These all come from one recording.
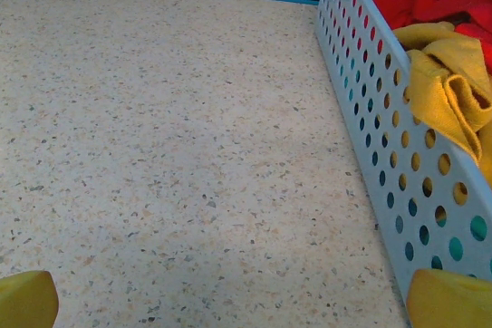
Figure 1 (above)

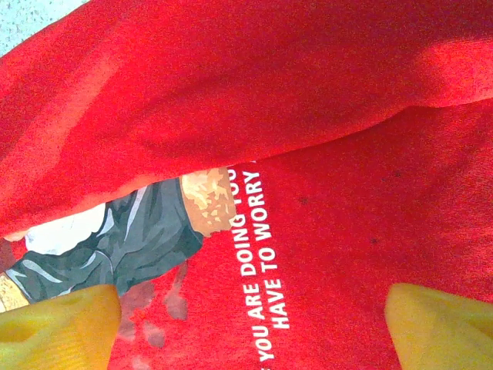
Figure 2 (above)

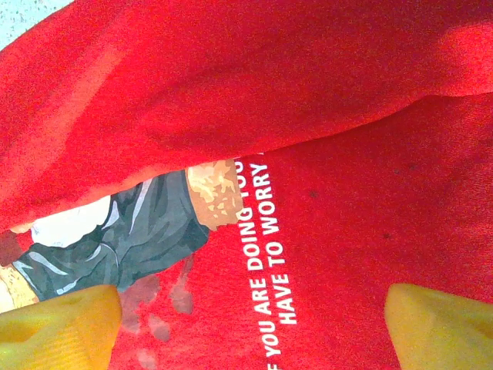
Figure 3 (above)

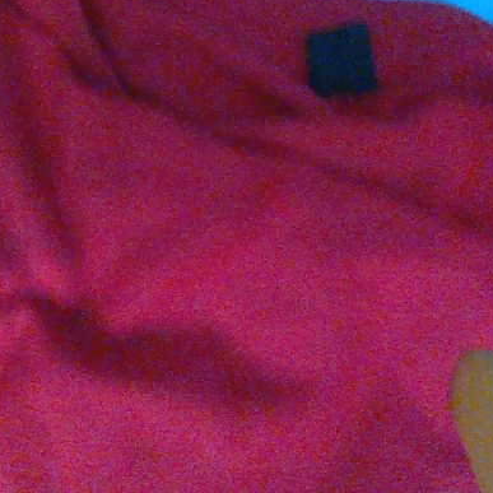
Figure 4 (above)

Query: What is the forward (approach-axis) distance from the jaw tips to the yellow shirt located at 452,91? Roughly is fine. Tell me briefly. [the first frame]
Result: 6 centimeters forward.
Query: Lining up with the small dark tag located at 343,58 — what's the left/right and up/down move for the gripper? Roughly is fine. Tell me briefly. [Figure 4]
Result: Slide 4 centimeters right and 5 centimeters up.
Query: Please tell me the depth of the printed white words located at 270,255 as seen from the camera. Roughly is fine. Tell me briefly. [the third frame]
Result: 16 centimeters or so.
